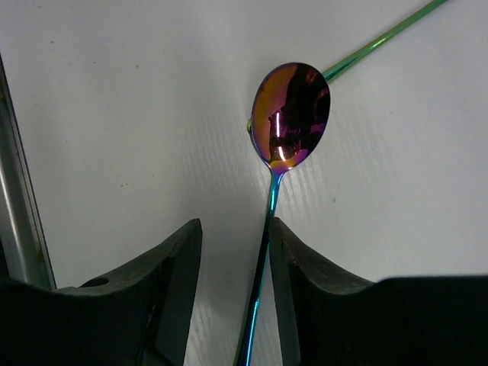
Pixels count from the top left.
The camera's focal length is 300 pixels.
[request] How far forward, along the gripper's axis, is the iridescent spoon seen at [334, 72] from the tips of the jaws? I need it in mm. Digits only.
[reply] 75
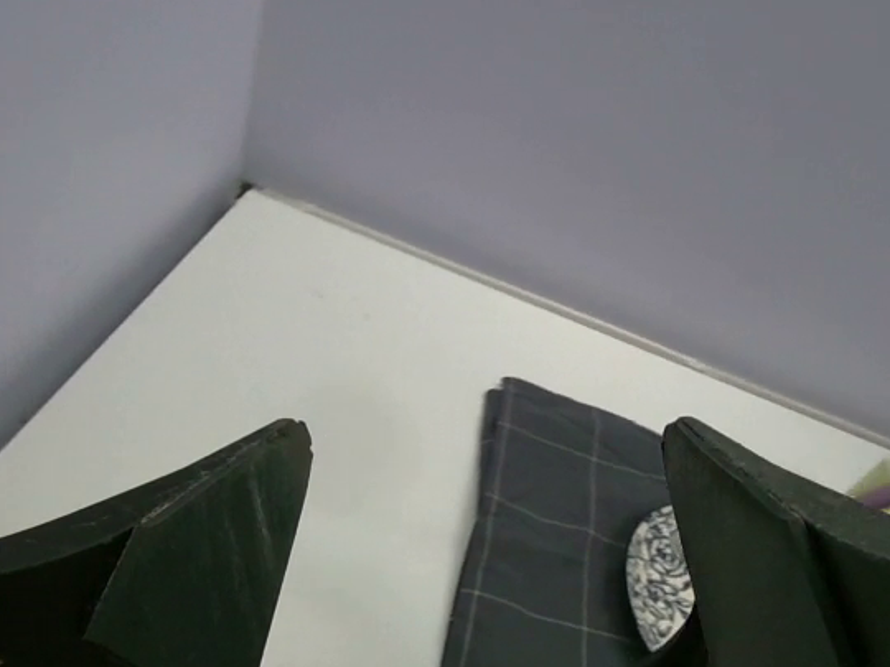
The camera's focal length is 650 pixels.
[request] How far forward, along the gripper's axis, is the dark grid-lined cloth seen at [543, 626] from the tips of the jaws? I need it in mm. Digits only.
[reply] 68
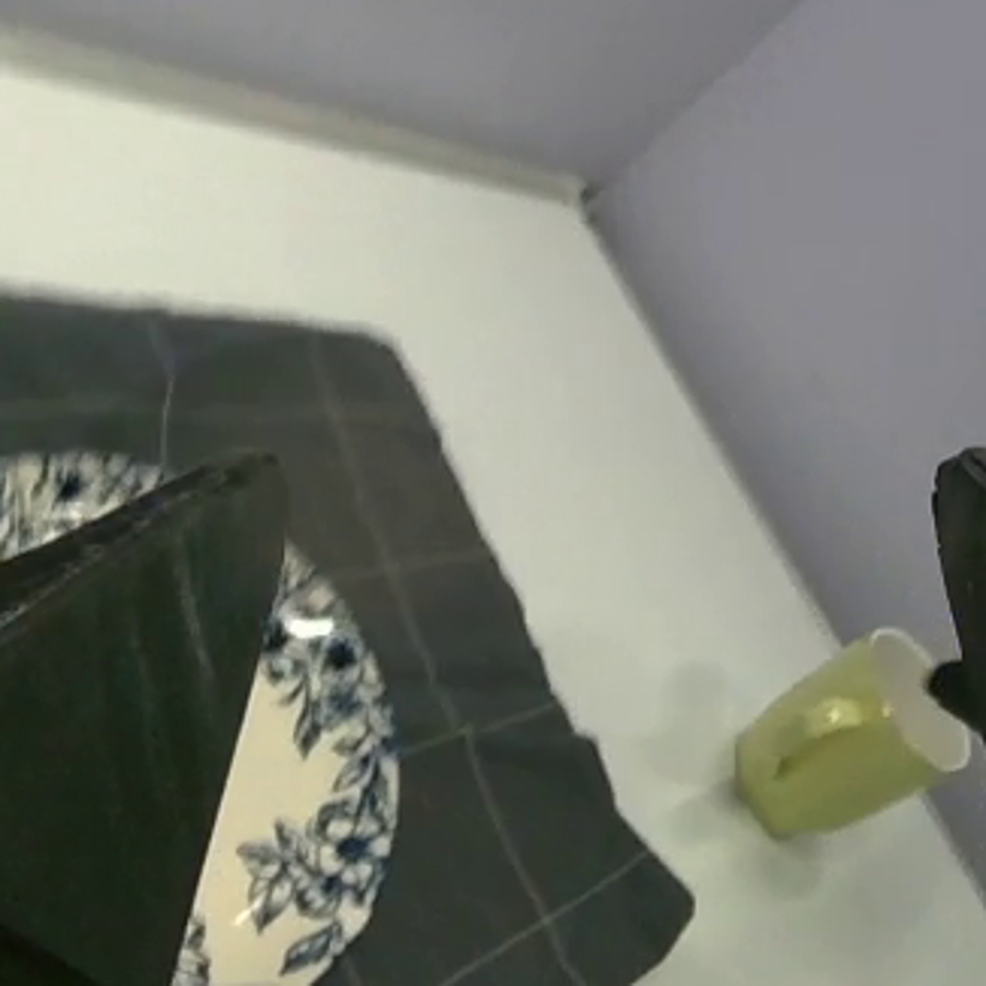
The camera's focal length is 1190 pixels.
[request] How far forward, along the gripper's axis, is the plate seen at [306, 818] from the tips of the jaws? I need it in mm. Digits only.
[reply] 57
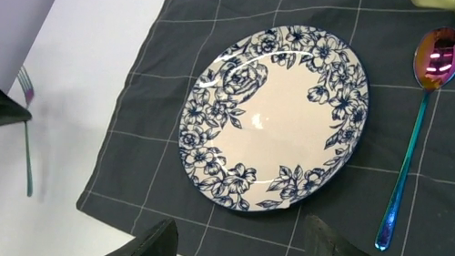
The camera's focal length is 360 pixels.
[request] How far forward, along the gripper's axis, is the plate seen at [274, 114] from the tips of the jaws? I need it in mm. Digits only.
[reply] 221
